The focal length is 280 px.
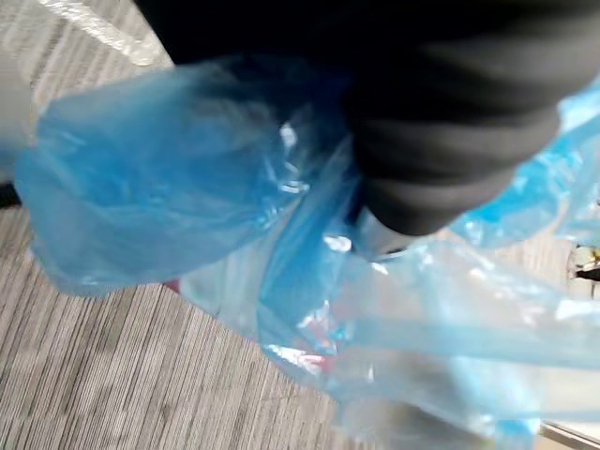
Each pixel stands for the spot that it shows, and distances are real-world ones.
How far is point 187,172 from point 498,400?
0.204 m

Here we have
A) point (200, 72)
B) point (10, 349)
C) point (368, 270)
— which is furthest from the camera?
point (10, 349)

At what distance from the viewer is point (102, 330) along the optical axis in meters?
0.518

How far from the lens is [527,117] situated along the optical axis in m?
0.046

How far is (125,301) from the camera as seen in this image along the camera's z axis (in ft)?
1.777

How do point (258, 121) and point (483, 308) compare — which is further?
point (483, 308)

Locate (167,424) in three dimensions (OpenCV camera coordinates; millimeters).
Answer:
(-301, 406, 597)

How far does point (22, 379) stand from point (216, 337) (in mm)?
328

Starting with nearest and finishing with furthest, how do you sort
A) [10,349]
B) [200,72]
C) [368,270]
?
[200,72], [368,270], [10,349]

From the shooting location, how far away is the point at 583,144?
0.100 metres

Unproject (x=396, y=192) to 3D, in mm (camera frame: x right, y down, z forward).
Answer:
(20, -9, 64)

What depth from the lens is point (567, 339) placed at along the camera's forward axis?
6.53 inches

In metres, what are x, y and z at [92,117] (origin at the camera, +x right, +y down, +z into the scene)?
(-0.066, -0.035, 0.086)

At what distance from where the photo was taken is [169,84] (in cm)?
7.6

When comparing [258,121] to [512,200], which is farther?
[512,200]

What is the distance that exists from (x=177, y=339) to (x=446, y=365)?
1.966 ft

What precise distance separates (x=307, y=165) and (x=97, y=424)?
2.267ft

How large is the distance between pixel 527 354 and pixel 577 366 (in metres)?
0.032

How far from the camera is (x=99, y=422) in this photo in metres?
0.516

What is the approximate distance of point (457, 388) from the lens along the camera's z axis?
0.162 meters

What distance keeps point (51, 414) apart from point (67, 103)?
624mm

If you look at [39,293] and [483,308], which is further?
[39,293]

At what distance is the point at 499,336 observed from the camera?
12.9 centimetres
